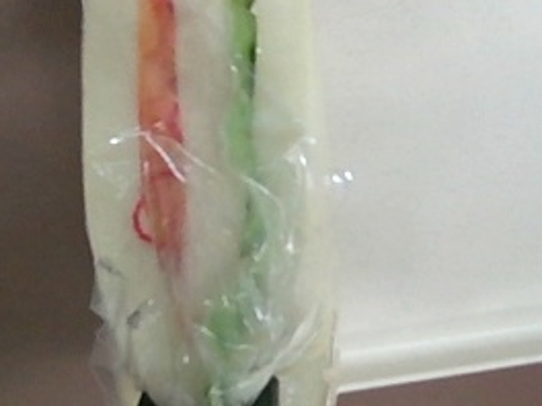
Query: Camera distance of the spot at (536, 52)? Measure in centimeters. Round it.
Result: Around 27 centimetres.
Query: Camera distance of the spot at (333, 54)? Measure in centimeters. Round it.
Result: Around 27 centimetres.
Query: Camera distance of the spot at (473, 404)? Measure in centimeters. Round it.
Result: Around 34 centimetres.
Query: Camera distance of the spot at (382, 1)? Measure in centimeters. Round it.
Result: Around 26 centimetres.
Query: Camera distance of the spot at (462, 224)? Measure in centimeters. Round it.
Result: Around 30 centimetres.
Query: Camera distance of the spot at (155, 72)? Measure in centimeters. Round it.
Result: Around 15 centimetres.
